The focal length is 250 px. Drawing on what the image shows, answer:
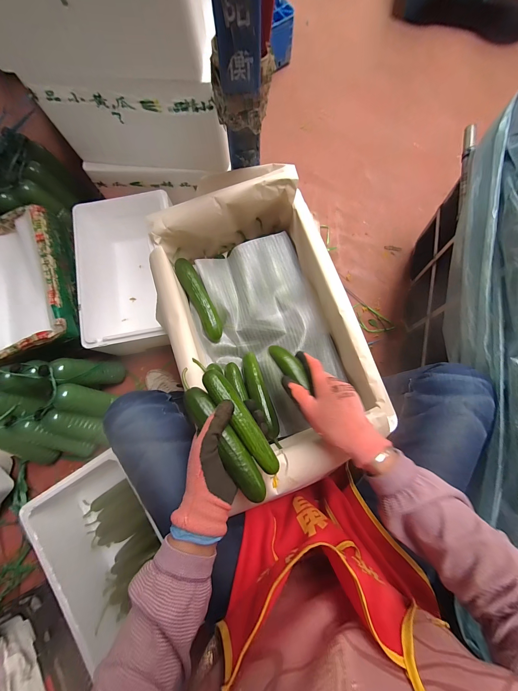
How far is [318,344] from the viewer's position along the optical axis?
487mm

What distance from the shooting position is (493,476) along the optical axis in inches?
15.12

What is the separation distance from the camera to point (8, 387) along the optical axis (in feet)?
2.329

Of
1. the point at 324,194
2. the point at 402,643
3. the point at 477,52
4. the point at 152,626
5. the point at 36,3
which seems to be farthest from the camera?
the point at 477,52

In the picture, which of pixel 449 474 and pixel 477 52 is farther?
pixel 477 52

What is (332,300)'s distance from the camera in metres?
0.434

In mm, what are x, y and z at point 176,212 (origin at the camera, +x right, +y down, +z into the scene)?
(-143, -230, 440)

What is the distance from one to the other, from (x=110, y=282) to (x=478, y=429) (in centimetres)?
102.9

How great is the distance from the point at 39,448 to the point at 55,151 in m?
1.088

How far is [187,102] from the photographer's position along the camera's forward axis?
0.591 meters

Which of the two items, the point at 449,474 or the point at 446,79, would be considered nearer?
the point at 449,474

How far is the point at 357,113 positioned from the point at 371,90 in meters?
0.137

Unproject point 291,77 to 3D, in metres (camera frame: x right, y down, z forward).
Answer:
(0.140, -1.165, 1.108)

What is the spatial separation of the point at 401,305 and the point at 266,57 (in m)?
0.781

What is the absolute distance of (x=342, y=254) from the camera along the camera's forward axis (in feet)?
3.101

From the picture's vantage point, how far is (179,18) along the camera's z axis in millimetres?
455

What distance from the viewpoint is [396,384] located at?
504mm

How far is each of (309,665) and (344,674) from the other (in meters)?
0.028

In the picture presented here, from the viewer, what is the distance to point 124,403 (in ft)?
1.275

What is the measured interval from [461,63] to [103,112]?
1505mm

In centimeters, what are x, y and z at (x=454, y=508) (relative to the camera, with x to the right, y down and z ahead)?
(21.5, 18.0, 28.0)

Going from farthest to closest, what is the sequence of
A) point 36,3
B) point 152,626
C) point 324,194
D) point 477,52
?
point 477,52 > point 324,194 > point 36,3 > point 152,626

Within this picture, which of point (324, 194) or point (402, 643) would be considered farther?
point (324, 194)
